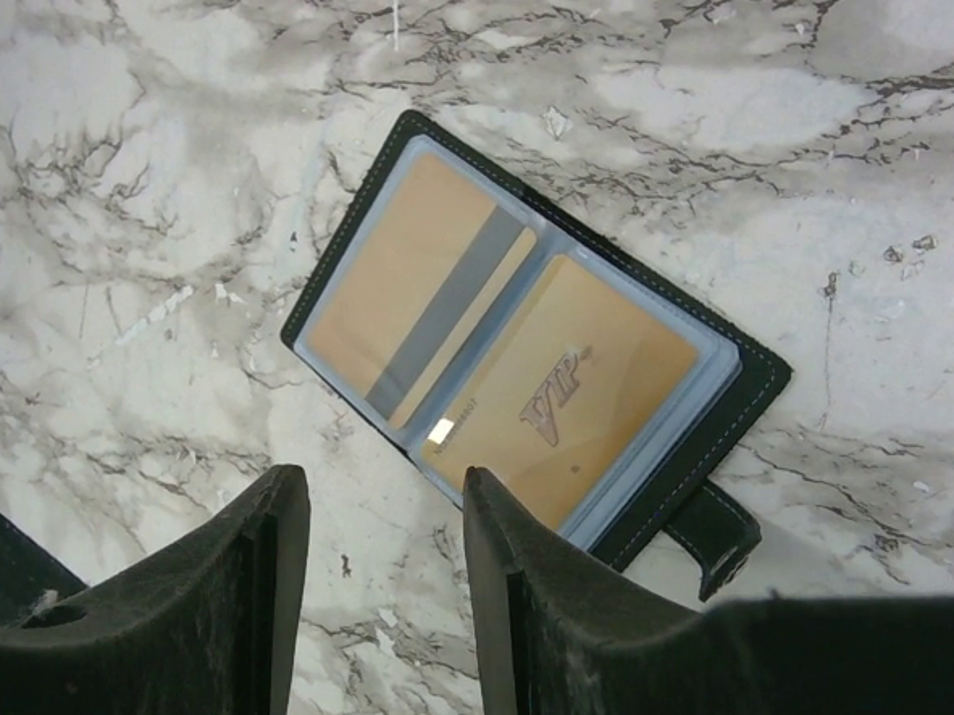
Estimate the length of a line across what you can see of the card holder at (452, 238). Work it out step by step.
Actual size ≈ 17.4 cm
Edges: (335, 237), (753, 520)
Size in the image = √((753 - 335)² + (520 - 237)²) = 505 px
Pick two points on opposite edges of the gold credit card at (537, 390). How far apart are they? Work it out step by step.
Actual size ≈ 5.4 cm
Edges: (486, 354), (622, 450)
Size in the image = √((622 - 486)² + (450 - 354)²) = 166 px
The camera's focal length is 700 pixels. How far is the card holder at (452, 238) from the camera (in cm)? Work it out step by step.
Distance = focal length × actual size / size in the image = 700 × 17.4 / 505 = 24.1 cm
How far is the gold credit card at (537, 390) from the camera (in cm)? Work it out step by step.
Distance = focal length × actual size / size in the image = 700 × 5.4 / 166 = 22.8 cm
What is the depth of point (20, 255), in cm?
38.4
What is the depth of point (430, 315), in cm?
24.6
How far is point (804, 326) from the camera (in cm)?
19.8
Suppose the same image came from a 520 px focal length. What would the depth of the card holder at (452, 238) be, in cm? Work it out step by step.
Distance = focal length × actual size / size in the image = 520 × 17.4 / 505 = 17.9 cm
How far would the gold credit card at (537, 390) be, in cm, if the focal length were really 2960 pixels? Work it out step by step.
Distance = focal length × actual size / size in the image = 2960 × 5.4 / 166 = 96.3 cm
